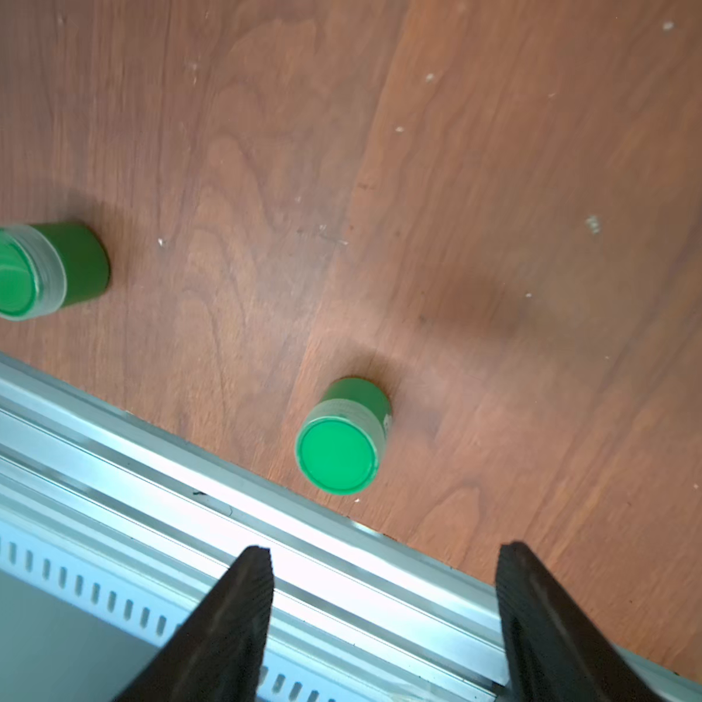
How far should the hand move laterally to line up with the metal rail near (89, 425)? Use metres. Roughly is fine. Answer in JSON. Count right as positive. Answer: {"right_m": -0.16}
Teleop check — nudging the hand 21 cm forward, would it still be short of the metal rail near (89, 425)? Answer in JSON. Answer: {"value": false}
